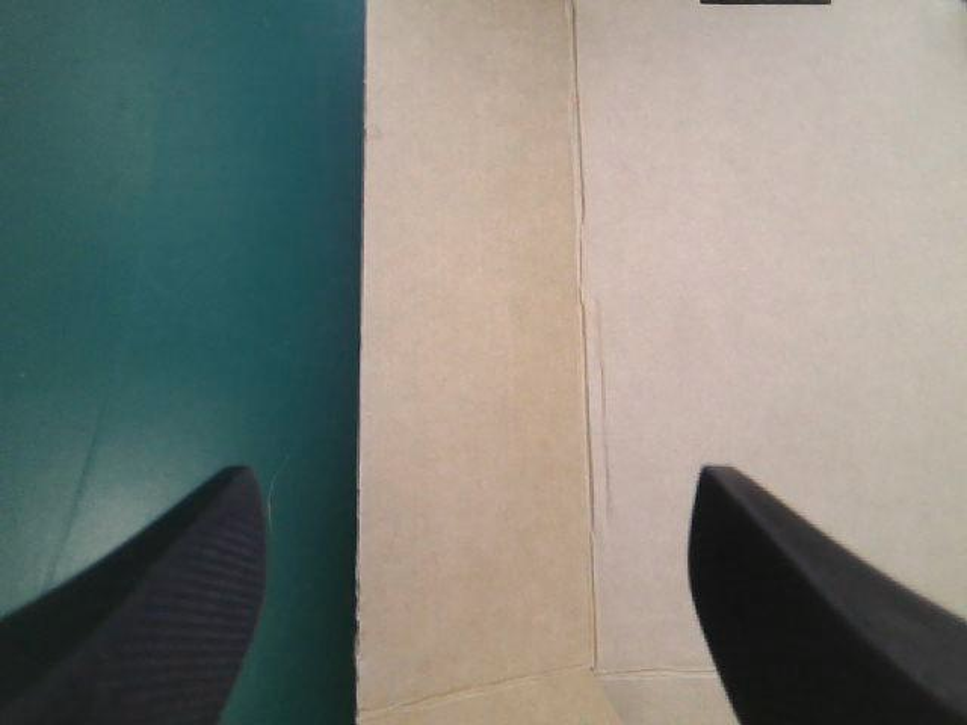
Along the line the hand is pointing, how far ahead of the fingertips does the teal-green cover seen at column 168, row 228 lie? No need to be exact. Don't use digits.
two hundred six millimetres
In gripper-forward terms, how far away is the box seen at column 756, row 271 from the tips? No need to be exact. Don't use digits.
two hundred seven millimetres
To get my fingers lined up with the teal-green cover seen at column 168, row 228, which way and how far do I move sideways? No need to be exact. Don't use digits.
one hundred twenty-eight millimetres left
